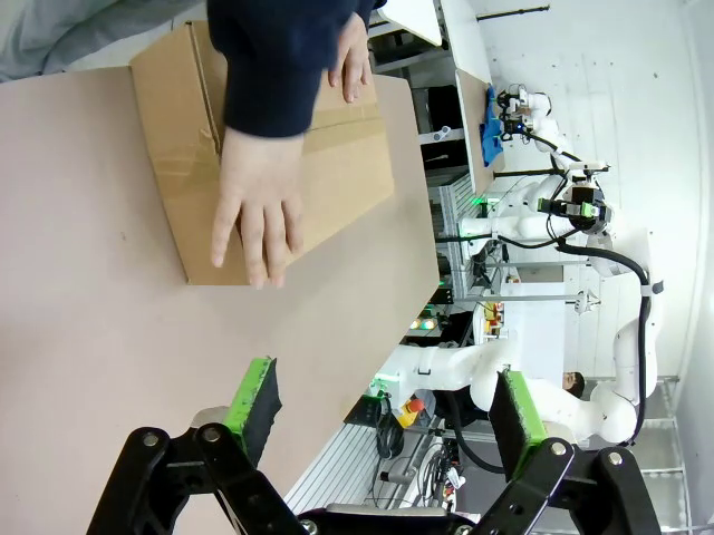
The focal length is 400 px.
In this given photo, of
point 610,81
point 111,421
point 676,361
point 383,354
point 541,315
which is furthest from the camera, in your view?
point 676,361

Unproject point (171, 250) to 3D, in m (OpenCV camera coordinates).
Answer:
(-0.196, -0.025, 0.396)

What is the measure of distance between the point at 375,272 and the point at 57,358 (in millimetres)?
615

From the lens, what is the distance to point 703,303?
2768mm

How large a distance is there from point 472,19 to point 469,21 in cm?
18.4

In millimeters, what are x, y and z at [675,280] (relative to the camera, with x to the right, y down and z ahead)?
(2837, 58, 2818)

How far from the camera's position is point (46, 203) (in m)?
0.271

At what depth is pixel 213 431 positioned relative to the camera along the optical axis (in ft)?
0.314

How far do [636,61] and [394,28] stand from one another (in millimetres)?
2174

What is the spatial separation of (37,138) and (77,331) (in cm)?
17.6

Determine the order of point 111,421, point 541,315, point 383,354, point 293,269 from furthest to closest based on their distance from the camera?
point 541,315, point 383,354, point 293,269, point 111,421

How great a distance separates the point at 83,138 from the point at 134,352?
21.2cm

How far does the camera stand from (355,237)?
2.429 ft

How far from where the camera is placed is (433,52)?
265.8 centimetres

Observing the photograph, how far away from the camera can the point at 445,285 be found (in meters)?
2.087

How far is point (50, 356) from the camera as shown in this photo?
27.2 centimetres

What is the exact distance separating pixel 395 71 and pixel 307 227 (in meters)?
2.928

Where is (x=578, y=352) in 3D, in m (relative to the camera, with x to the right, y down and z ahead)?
(2.148, 0.768, 3.481)

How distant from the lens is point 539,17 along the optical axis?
2526 millimetres

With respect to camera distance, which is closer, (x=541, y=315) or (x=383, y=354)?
(x=383, y=354)

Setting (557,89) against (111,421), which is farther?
(557,89)

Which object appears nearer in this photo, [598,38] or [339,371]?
[339,371]

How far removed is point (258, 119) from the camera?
0.917 feet
